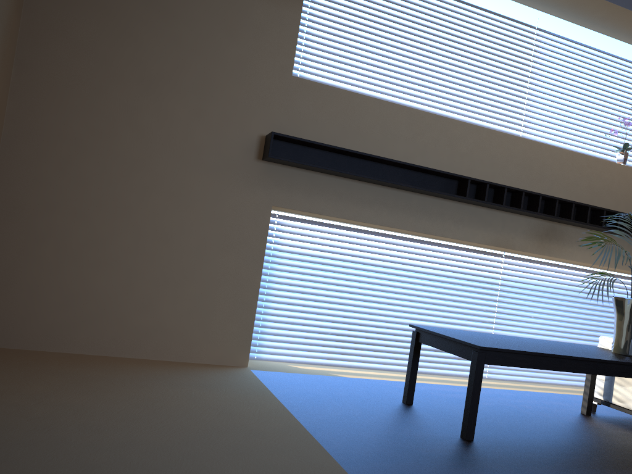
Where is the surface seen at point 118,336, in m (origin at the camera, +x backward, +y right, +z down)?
(-4.32, -1.56, 0.67)

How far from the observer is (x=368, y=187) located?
5.00m

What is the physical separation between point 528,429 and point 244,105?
3.36 metres

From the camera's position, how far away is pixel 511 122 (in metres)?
5.92

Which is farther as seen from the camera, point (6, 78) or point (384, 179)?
point (384, 179)

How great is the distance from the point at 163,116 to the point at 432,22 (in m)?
2.95

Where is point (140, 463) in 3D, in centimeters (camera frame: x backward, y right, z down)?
(-236, -76, 91)

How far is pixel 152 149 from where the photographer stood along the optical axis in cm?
436

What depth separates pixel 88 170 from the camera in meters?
4.21

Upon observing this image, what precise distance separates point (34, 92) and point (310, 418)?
3.10 m

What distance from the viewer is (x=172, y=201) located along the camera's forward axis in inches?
174

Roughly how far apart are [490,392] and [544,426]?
3.33 ft

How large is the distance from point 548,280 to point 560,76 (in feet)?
7.51

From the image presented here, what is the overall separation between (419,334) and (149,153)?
8.36 ft

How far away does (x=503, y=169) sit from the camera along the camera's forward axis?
5490 mm

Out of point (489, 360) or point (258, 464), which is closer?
point (258, 464)

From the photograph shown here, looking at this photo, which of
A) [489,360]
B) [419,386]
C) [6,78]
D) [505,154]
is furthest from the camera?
[505,154]

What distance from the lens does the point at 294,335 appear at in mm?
5173

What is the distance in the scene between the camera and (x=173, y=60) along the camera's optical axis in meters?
4.39

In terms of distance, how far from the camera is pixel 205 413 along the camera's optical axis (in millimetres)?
3204

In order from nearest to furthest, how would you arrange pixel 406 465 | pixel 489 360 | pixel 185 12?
pixel 406 465
pixel 489 360
pixel 185 12

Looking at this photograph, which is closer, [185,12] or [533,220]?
[185,12]

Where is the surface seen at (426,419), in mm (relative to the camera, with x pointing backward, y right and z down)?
(-3824, 770, 1174)
